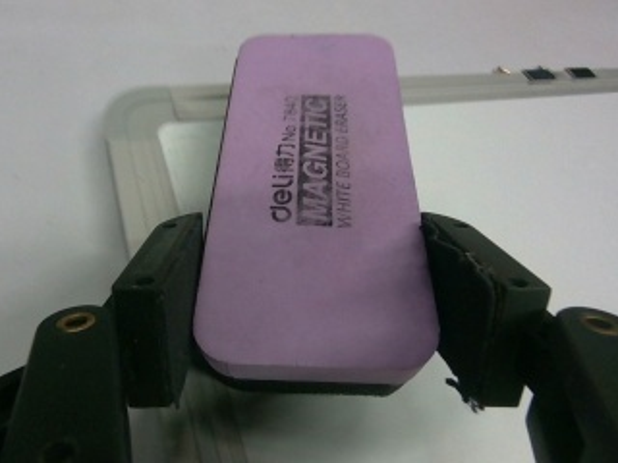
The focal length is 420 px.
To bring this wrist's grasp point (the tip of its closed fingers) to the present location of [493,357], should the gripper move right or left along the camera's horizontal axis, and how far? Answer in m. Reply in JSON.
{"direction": "right", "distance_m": 0.031}

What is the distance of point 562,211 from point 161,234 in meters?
0.165

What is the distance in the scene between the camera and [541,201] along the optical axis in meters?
0.180

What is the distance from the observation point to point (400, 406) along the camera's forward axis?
0.378 ft

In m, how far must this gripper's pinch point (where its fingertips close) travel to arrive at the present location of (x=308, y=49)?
0.066

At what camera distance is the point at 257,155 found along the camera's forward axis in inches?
3.95

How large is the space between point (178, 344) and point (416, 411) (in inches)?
2.85

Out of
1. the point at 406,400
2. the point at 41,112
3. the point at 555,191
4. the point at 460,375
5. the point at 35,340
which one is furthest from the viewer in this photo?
the point at 555,191

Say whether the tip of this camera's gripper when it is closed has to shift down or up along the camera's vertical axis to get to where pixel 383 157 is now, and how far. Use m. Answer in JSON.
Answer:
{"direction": "up", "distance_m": 0.025}

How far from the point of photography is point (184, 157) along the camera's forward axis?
0.137 meters

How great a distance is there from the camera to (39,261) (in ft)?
0.379

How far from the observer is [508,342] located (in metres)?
0.073

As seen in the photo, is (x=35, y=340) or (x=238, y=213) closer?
(x=35, y=340)

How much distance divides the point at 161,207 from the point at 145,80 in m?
0.073

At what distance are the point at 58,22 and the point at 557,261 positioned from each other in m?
0.223

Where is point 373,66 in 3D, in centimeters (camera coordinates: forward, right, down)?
(12.7, 1.9, -4.9)

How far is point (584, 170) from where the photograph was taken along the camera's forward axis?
201 millimetres

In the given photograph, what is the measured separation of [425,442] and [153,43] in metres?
0.183

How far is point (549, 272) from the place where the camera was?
15.9cm

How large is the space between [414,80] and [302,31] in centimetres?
6.3

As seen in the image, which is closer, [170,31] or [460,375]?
[460,375]

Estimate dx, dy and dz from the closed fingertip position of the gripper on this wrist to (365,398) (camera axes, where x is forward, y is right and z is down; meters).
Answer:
(0.001, 0.015, 0.038)

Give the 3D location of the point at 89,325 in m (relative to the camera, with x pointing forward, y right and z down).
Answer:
(0.062, -0.034, 0.015)

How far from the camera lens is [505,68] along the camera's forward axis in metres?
0.251

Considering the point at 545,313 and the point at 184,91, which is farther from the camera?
the point at 184,91

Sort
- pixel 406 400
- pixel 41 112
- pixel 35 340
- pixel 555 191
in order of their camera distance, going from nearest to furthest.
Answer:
pixel 35 340 → pixel 406 400 → pixel 41 112 → pixel 555 191

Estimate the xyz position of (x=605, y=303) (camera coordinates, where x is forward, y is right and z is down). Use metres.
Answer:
(0.159, 0.105, 0.026)
